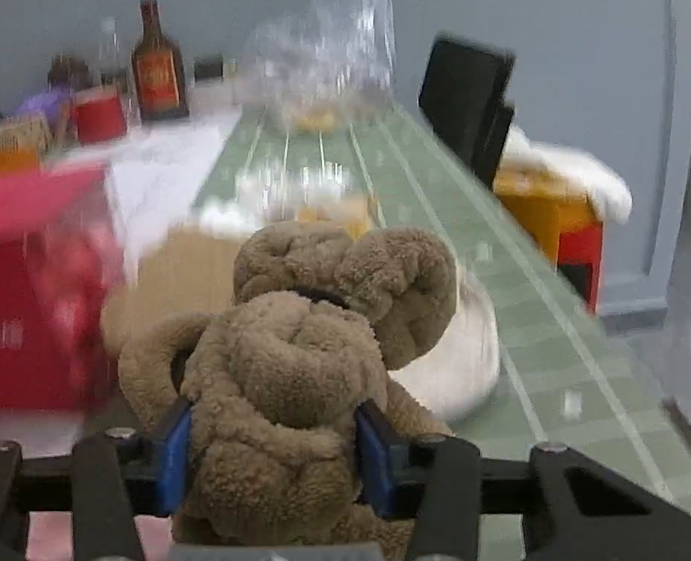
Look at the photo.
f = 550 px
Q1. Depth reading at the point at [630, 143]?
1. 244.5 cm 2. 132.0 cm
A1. 2

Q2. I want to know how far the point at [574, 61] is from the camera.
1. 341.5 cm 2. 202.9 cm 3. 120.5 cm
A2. 3

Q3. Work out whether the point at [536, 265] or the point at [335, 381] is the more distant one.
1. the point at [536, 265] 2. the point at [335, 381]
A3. 1

